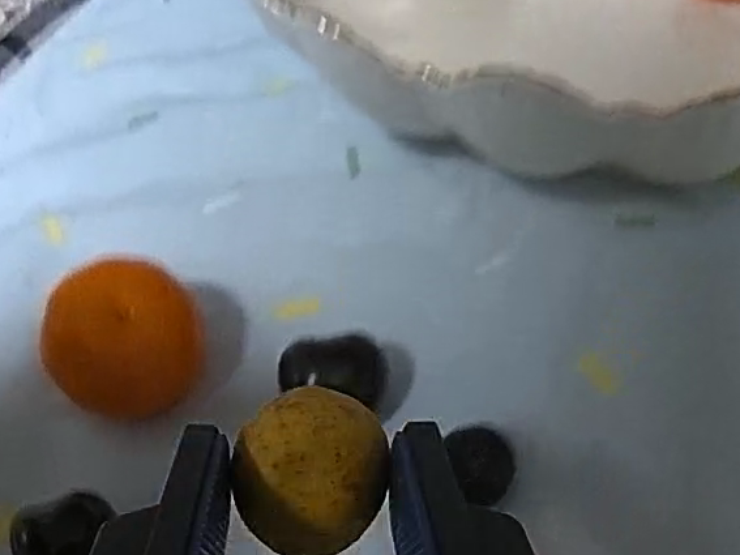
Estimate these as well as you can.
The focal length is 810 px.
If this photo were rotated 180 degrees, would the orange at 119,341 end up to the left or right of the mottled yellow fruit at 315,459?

right

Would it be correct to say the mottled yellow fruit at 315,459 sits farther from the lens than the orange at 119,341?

no

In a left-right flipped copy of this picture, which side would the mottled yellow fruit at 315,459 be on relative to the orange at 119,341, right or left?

left

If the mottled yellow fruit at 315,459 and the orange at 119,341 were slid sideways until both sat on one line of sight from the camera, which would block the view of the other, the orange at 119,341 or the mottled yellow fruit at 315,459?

the mottled yellow fruit

